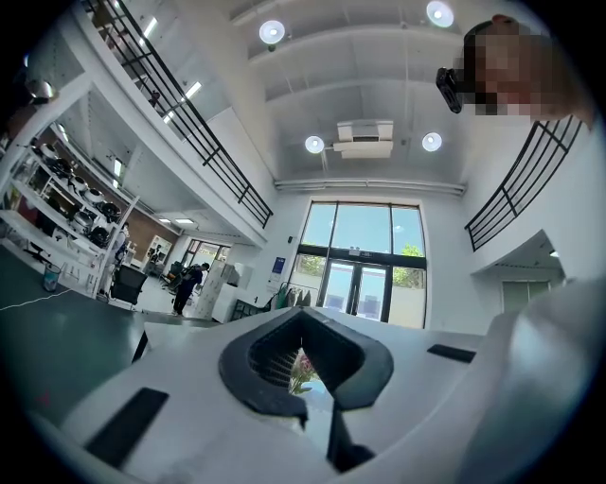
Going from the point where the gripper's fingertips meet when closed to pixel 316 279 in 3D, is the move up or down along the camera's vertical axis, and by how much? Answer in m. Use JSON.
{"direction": "down", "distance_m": 1.088}

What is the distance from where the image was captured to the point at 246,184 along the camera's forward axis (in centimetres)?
396.8

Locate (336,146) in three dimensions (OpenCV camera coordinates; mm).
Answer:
(1036, -2810, 3808)

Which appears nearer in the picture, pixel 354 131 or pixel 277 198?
pixel 354 131

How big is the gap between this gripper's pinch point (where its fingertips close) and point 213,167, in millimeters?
3885

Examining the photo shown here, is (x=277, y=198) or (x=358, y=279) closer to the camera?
(x=358, y=279)

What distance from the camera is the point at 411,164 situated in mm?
4034

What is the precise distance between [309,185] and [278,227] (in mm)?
1830

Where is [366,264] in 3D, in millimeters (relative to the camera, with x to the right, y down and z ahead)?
(1796, 697, 3746)

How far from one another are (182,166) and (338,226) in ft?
14.412

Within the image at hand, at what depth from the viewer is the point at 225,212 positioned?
10.406 feet

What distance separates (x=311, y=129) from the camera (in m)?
4.190

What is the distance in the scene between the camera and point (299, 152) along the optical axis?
5.041m

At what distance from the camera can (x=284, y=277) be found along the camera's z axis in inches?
153.83

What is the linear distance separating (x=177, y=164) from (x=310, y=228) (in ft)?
13.243

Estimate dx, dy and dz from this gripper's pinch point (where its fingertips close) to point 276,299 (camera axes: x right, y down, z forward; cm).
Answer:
(-63.9, 145.8, 330.3)

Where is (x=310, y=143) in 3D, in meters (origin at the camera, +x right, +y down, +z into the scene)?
(0.233, -2.807, 3.720)

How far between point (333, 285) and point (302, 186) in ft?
11.511

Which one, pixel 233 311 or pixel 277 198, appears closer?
pixel 233 311

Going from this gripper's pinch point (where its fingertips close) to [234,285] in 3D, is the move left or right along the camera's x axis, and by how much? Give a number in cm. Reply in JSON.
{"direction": "left", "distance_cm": 204.1}

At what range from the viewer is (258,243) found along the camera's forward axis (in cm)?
445.2

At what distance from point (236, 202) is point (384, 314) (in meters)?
4.621

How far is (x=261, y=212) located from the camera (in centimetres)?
476.8

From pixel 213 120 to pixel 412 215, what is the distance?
6325 millimetres

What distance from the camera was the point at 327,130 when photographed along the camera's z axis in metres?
4.091
